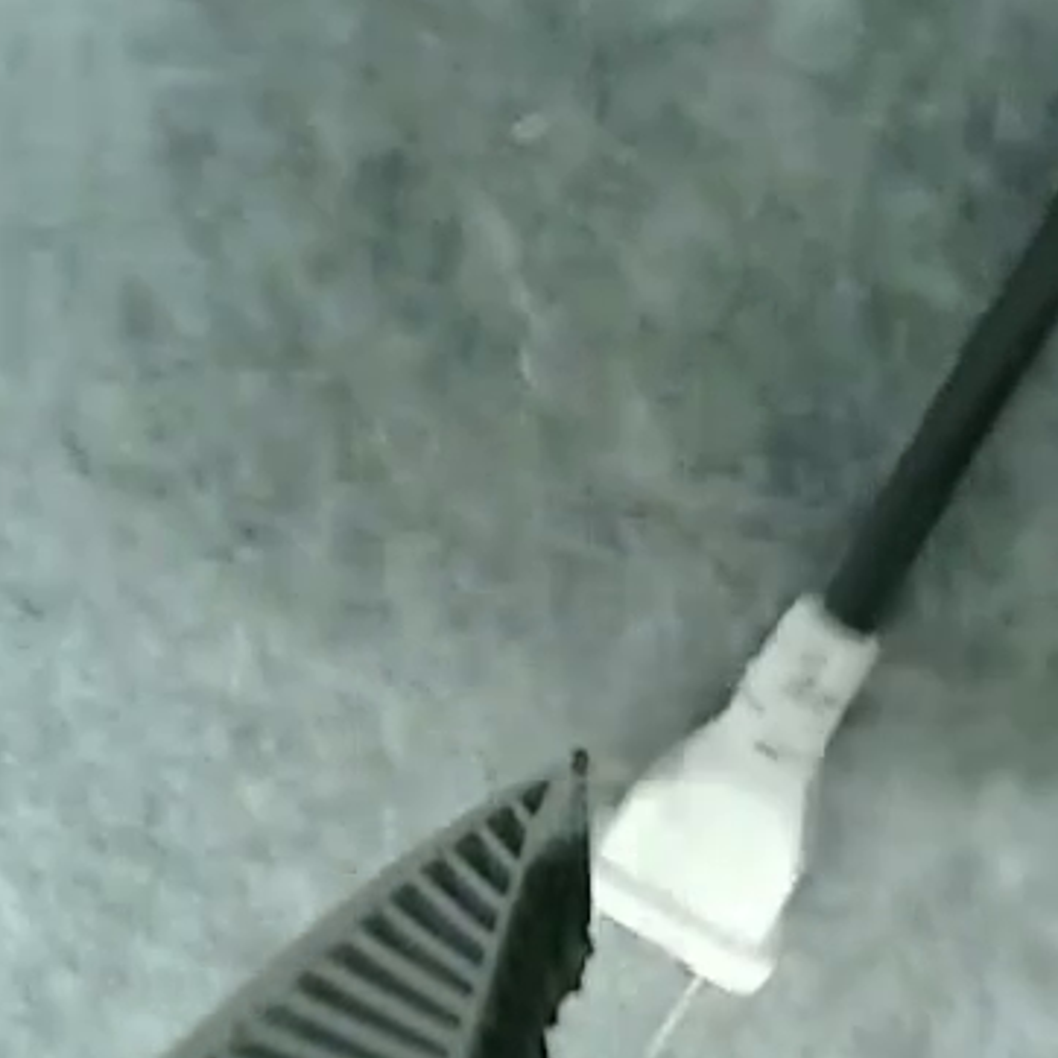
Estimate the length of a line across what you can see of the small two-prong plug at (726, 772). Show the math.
Real size ≈ 3.5 cm
Edge pixels: (667, 952), (773, 633)
Size in pixels = √((773 - 667)² + (952 - 633)²) = 336 px
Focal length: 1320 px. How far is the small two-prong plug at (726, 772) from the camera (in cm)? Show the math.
Depth = focal length × real size / size in pixels = 1320 × 3.5 / 336 = 13.8 cm
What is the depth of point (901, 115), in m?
0.117
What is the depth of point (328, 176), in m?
0.135
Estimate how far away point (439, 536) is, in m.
0.146
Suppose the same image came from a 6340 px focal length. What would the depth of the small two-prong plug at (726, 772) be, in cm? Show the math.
Depth = focal length × real size / size in pixels = 6340 × 3.5 / 336 = 66.0 cm
